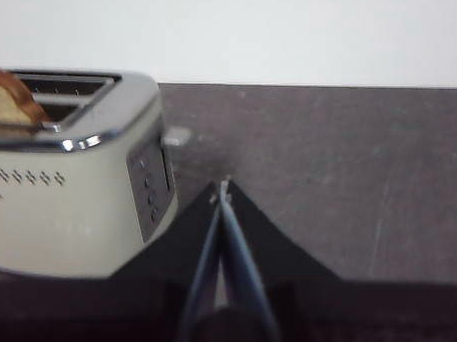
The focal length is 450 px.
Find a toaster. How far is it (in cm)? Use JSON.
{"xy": [65, 196], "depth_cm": 39.1}
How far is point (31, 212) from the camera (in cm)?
41.0
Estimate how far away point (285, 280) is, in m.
0.076
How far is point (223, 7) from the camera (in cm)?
78.7
